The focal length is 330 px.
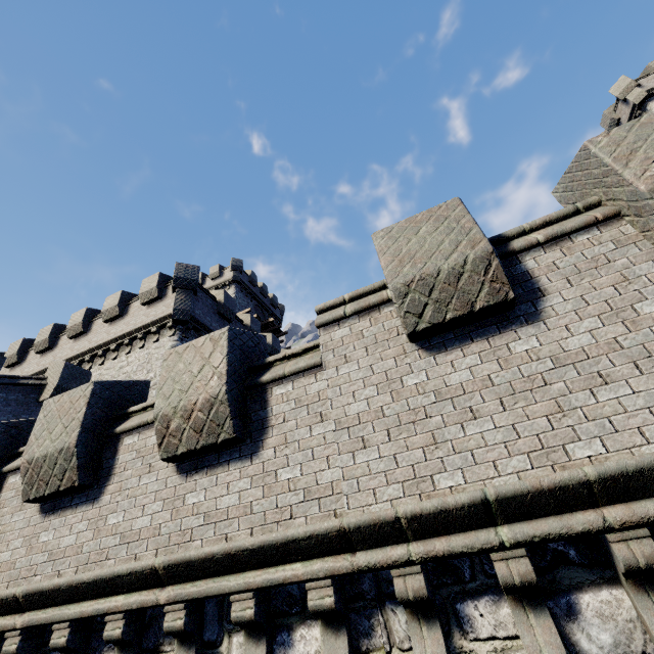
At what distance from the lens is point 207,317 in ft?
64.7

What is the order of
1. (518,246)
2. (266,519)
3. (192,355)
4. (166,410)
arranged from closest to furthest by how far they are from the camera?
(266,519)
(518,246)
(166,410)
(192,355)

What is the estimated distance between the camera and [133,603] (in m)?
4.28

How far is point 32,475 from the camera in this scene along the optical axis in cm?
562

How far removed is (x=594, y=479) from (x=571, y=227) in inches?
121

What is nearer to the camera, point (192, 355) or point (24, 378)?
point (192, 355)

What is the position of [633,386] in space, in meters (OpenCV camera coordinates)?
(3.04, 0.59, 3.25)

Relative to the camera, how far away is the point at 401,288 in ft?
14.3

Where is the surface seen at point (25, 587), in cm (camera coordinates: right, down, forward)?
(-458, 394, 496)

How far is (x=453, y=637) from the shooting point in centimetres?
323

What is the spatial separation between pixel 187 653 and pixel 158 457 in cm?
248

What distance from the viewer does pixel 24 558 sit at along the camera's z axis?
17.4 feet

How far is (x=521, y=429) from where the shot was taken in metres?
3.44

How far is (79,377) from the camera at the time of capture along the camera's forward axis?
1568 centimetres

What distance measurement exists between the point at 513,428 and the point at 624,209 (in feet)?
10.2

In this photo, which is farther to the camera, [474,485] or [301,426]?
[301,426]

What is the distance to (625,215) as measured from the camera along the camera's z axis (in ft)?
13.4

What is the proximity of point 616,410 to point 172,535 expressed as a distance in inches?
217

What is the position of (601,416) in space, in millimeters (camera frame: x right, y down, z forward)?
(2714, 884, 3234)

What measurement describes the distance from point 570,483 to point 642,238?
10.1 feet

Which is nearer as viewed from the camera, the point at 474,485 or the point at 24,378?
the point at 474,485

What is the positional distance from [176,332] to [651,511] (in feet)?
60.8

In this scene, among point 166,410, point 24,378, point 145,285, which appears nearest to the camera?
point 166,410
